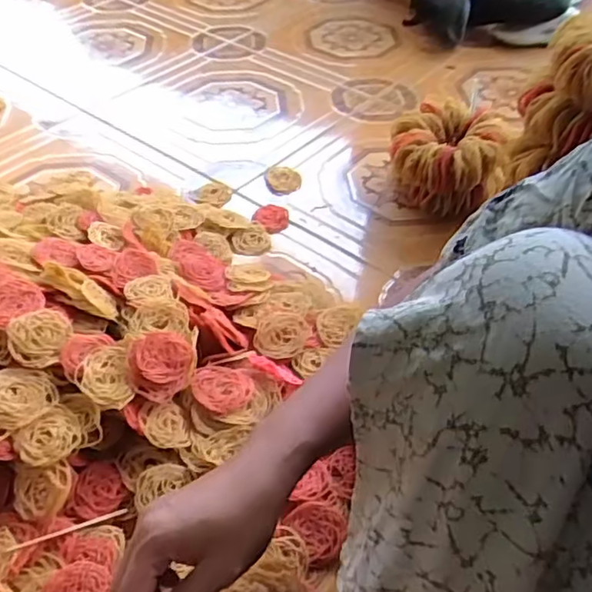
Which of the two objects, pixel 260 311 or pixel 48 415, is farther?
pixel 260 311

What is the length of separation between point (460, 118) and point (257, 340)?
487 millimetres

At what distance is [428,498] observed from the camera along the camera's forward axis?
0.237 metres

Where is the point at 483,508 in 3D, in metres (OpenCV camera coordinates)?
(0.071, 0.080, 0.228)

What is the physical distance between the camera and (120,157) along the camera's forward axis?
1.061 m

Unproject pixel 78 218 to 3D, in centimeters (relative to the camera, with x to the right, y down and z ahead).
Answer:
(-28.9, -10.3, 80.5)

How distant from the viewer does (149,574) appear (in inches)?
13.73

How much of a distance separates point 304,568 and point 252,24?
49.56 inches

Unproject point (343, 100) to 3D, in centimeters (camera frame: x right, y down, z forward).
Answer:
(9.2, -38.1, 118.1)

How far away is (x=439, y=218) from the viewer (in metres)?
0.930

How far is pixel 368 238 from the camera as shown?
2.975ft

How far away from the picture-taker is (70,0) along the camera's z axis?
1.566 meters

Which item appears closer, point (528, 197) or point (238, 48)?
point (528, 197)

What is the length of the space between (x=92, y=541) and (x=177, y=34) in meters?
1.178

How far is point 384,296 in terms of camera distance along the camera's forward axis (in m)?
0.832

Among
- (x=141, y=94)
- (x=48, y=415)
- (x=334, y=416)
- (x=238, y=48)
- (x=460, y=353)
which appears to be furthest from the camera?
(x=238, y=48)

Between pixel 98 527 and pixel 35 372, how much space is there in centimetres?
16.1

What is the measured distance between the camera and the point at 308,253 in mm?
878

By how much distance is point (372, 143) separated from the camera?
1.083 meters

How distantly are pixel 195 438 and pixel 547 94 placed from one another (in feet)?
1.845

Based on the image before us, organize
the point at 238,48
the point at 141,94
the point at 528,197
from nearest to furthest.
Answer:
the point at 528,197, the point at 141,94, the point at 238,48

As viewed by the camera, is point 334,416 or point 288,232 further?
point 288,232
